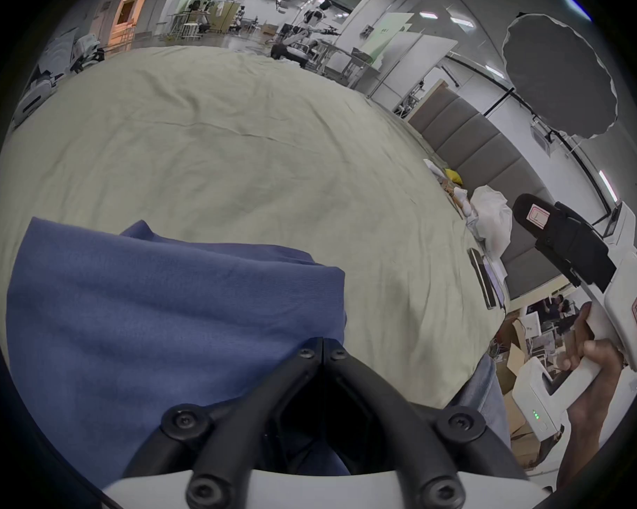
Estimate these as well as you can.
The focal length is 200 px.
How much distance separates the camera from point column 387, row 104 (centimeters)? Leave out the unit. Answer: 215.7
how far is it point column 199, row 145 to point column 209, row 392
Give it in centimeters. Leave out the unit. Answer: 22.3
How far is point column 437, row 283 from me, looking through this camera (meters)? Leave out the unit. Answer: 0.253
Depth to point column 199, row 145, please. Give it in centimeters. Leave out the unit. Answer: 16.7
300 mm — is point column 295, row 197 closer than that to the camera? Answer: Yes.
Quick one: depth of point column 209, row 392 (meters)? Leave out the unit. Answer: 0.085
